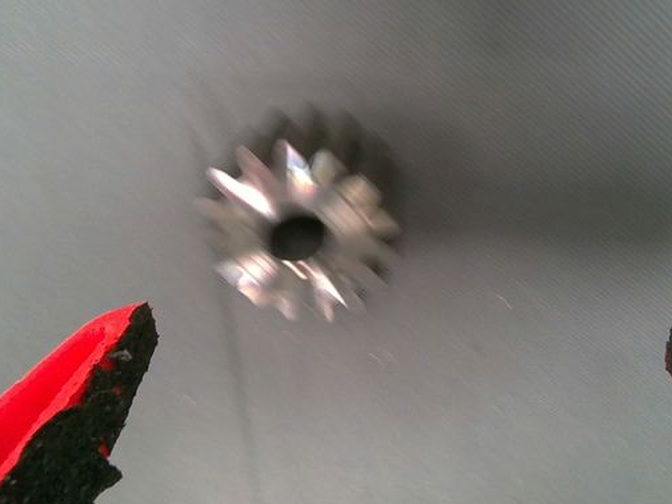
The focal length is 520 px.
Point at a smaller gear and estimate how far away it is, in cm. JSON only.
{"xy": [307, 230], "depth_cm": 11.9}
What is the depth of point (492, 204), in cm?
13.3
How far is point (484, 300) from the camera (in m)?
0.15
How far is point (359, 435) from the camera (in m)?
0.18
